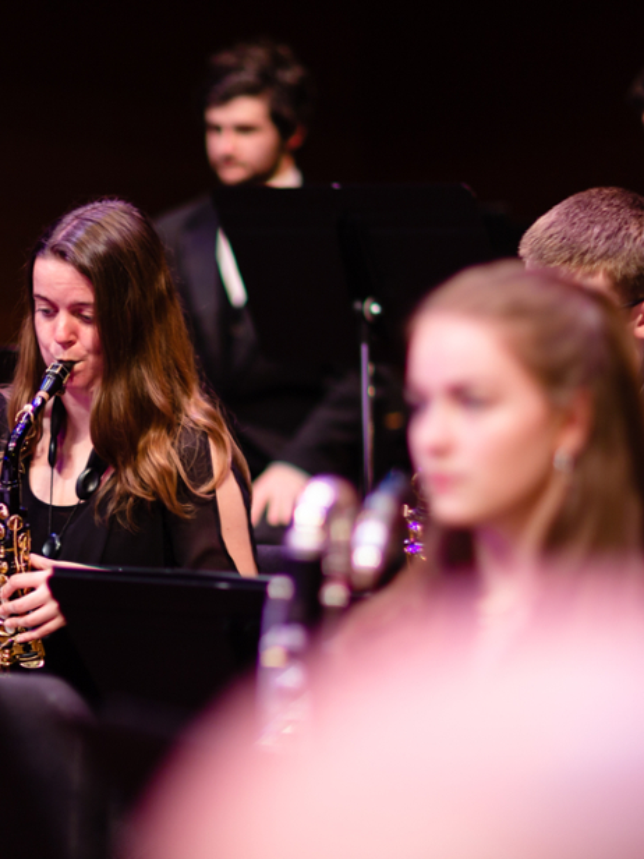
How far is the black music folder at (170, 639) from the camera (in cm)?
395.3
